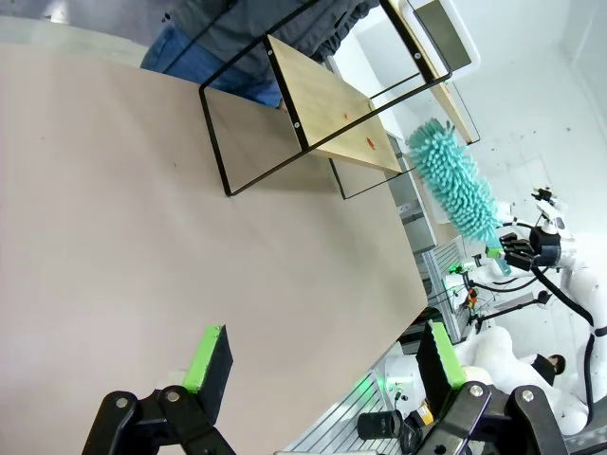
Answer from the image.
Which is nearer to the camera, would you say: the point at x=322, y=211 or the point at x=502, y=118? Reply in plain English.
Closer: the point at x=322, y=211
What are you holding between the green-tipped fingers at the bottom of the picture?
Nothing, the gripper is open.
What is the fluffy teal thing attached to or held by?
The other robot arm's gripper.
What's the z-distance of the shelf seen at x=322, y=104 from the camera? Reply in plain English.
The camera is 0.51 meters from the shelf seen at x=322, y=104.
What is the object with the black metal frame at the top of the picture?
It is a small shelf rack with light wooden boards.
